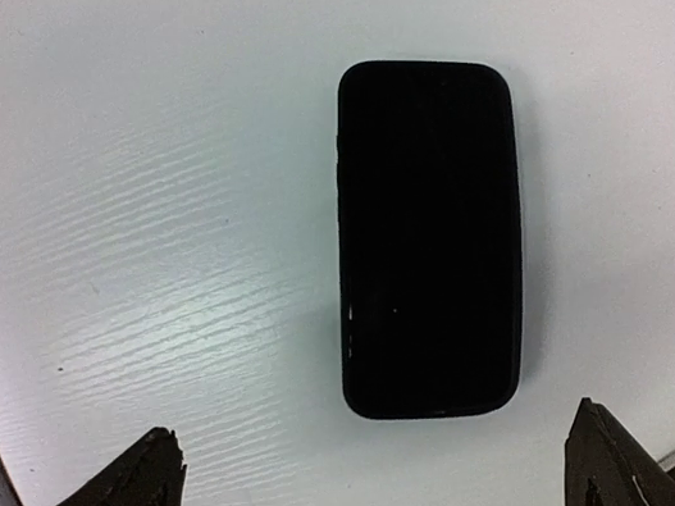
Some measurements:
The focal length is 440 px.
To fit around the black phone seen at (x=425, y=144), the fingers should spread 7.6 cm.
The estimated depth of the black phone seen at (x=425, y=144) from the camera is 17.9 cm.
